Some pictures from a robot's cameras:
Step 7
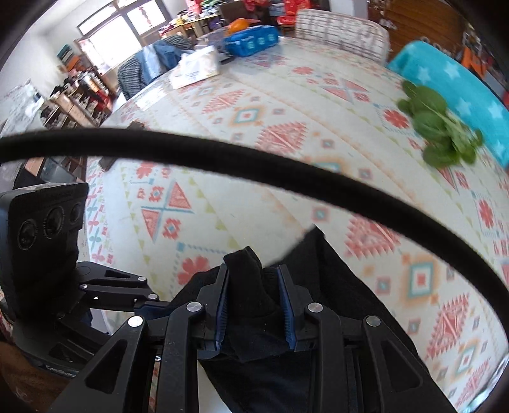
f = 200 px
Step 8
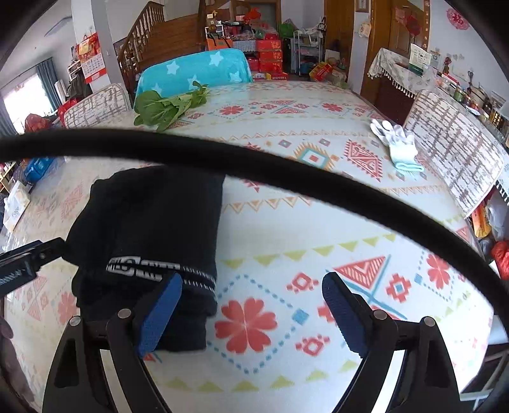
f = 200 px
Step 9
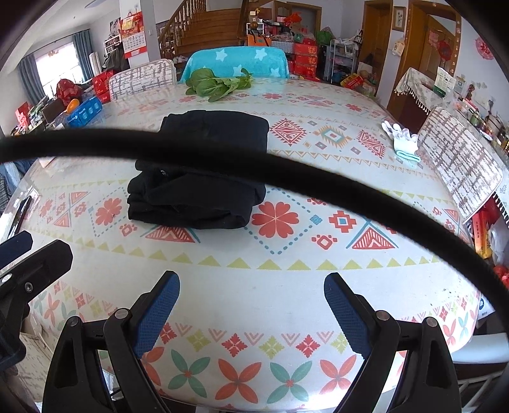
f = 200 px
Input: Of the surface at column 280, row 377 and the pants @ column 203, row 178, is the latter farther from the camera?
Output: Yes.
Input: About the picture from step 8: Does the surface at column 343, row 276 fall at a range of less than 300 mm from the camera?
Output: Yes.
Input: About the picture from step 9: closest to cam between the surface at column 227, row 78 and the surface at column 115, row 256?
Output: The surface at column 115, row 256.
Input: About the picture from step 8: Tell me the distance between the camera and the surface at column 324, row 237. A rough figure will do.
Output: Approximately 198 mm.
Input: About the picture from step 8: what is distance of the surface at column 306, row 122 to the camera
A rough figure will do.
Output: Approximately 342 mm.
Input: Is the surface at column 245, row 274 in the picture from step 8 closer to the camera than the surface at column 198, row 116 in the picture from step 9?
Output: Yes.
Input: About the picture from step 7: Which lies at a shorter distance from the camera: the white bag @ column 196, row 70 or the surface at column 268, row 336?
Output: The surface at column 268, row 336.
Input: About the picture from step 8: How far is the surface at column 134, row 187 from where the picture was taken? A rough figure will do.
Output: Approximately 171 mm.
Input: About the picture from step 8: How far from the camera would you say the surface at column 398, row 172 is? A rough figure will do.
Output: Approximately 253 mm.
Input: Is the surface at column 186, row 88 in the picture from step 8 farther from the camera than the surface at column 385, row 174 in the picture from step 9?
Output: Yes.
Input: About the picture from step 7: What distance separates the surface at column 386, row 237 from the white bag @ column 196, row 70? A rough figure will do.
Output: Approximately 609 mm.
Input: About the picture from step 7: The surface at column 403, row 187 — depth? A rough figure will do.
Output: Approximately 229 mm.
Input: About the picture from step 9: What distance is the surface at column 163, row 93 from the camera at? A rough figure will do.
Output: Approximately 547 mm.
